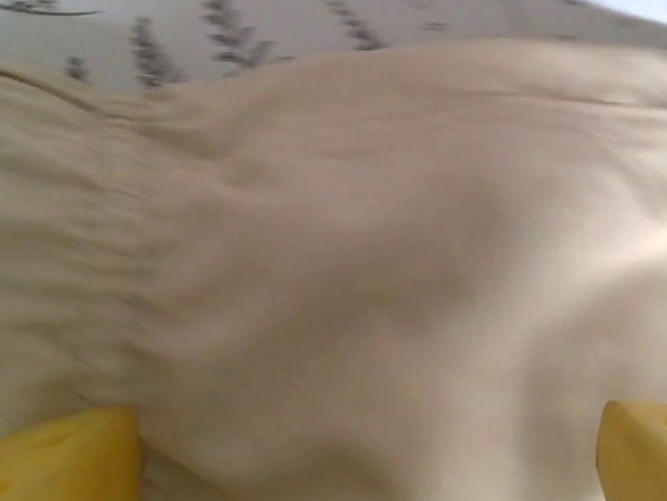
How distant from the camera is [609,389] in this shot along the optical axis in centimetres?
13.9

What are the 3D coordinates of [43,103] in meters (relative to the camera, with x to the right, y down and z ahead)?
(-0.062, -0.031, 0.131)

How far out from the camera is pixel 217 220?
0.411 feet

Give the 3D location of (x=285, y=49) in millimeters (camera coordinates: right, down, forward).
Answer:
(-12, -50, 150)

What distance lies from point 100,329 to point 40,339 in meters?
0.011

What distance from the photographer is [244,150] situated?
0.132 meters

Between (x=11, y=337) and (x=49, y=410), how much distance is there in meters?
0.015

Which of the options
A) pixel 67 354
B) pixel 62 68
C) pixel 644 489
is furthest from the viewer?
pixel 62 68

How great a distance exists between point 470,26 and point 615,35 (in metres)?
0.044

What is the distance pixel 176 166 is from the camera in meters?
0.130

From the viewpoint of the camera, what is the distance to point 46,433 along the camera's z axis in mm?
85

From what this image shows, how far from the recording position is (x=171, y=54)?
0.145m

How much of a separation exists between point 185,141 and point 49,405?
0.058 m

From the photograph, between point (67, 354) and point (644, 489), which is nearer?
point (644, 489)

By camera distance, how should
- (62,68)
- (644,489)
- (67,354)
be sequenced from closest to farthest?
(644,489), (67,354), (62,68)

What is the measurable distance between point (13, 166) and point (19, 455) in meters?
0.064

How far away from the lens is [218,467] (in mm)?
119

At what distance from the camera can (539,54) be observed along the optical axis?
0.490ft

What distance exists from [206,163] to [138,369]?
4.4cm

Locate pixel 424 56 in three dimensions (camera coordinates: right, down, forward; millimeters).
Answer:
(22, -47, 145)

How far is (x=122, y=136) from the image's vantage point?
5.17 inches

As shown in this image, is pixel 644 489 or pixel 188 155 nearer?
pixel 644 489

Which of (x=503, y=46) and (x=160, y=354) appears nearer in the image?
(x=160, y=354)
